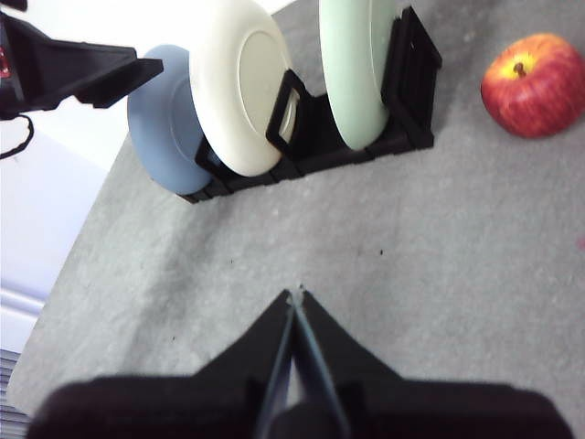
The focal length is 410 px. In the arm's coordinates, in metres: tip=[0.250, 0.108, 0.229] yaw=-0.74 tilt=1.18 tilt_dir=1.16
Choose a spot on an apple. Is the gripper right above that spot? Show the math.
Apple: pixel (533, 86)
Where the gripper would land: (499, 432)
Gap right in the image: about 0.105 m
Gap up in the image: about 0.200 m
Image right, in the arm's axes = (cos(yaw), sin(yaw)) = (cos(-0.74), sin(-0.74)) = (0.738, -0.674)
Image up, in the arm's axes = (-sin(yaw), cos(yaw)) = (0.674, 0.738)
Move = gap right * image right + gap up * image up = 0.105 * (0.738, -0.674) + 0.200 * (0.674, 0.738) = (0.212, 0.077) m
Goal = tip + move = (0.250, 0.108) + (0.212, 0.077) = (0.462, 0.185) m
Length of the move = sqrt(0.212^2 + 0.077^2) = 0.226 m
Lined up (within 0.02 m)? 0.226 >= 0.02, so no
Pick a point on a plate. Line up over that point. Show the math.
Plate: pixel (240, 63)
Where the gripper would land: (499, 432)
Gap right in the image: about -0.116 m
Gap up in the image: about 0.333 m
Image right, in the arm's axes = (cos(yaw), sin(yaw)) = (cos(-0.74), sin(-0.74)) = (0.738, -0.674)
Image up, in the arm's axes = (-sin(yaw), cos(yaw)) = (0.674, 0.738)
Move = gap right * image right + gap up * image up = -0.116 * (0.738, -0.674) + 0.333 * (0.674, 0.738) = (0.139, 0.324) m
Goal = tip + move = (0.250, 0.108) + (0.139, 0.324) = (0.389, 0.432) m
Length of the move = sqrt(0.139^2 + 0.324^2) = 0.353 m
Lined up to begin with (within 0.02 m)? 0.353 >= 0.02, so no
